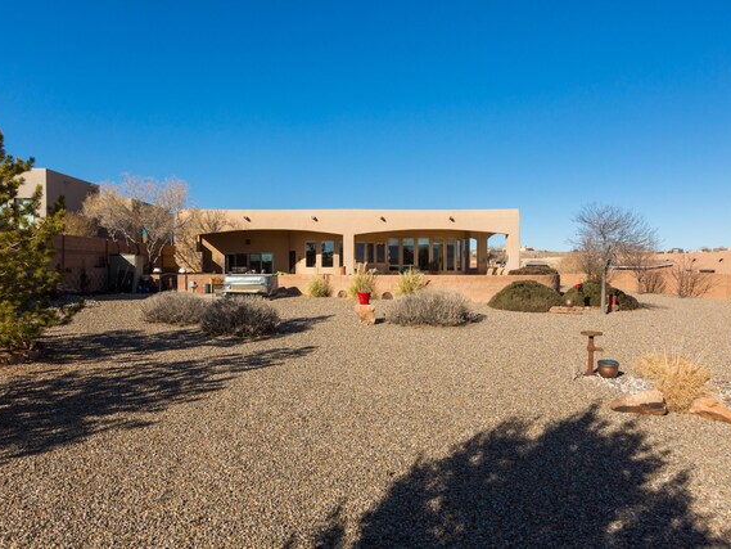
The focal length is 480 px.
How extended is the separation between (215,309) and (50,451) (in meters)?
7.34

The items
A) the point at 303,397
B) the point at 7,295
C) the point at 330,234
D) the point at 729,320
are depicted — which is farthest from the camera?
the point at 330,234

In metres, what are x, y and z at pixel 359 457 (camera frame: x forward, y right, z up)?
(4.37, -0.06, -1.67)

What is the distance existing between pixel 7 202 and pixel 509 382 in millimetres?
8608

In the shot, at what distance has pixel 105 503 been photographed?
135 inches

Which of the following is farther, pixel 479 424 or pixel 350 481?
pixel 479 424

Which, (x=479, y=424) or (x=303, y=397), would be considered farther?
(x=303, y=397)

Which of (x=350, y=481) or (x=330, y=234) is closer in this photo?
(x=350, y=481)

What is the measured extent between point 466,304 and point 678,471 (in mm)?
10245

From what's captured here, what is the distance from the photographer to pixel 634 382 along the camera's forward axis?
7327 millimetres

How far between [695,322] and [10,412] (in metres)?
17.1

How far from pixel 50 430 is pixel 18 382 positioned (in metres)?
2.62

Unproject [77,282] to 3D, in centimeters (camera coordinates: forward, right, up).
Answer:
(2018, -1240, -33)

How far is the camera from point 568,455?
178 inches

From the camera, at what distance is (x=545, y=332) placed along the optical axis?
40.4ft

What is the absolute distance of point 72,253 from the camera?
19.9m

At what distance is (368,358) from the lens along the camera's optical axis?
8942 mm

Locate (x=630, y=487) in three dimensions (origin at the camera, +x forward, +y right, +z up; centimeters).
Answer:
(392, 214, -173)

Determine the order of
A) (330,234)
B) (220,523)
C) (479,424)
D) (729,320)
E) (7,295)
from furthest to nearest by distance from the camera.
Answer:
1. (330,234)
2. (729,320)
3. (7,295)
4. (479,424)
5. (220,523)

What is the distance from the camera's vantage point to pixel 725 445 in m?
4.88

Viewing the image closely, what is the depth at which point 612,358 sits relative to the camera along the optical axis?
920 centimetres

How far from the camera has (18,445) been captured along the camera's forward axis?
4447mm

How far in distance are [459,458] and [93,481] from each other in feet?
10.2
